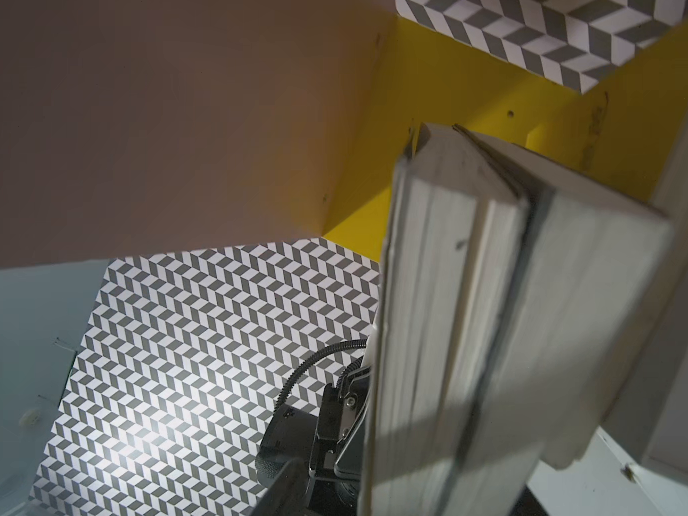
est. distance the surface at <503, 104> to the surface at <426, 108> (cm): 7
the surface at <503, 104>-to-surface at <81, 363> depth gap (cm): 43
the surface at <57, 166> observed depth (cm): 10
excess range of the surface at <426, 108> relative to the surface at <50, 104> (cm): 21
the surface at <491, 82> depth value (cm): 30
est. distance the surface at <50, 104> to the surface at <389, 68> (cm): 28
